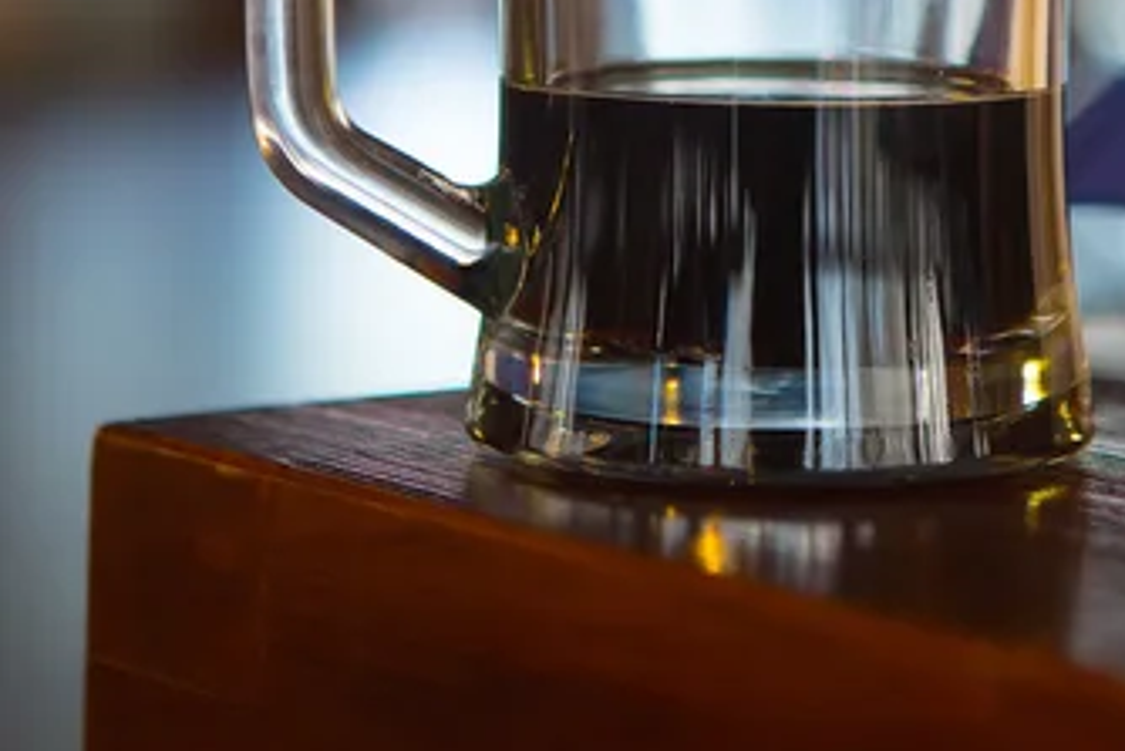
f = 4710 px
[request] In the real world, how wide is the dark beer?
[reply] About 8 centimeters across.
[request] How far back from the lens is the dark beer?
[reply] Roughly 70 centimeters from the viewpoint.
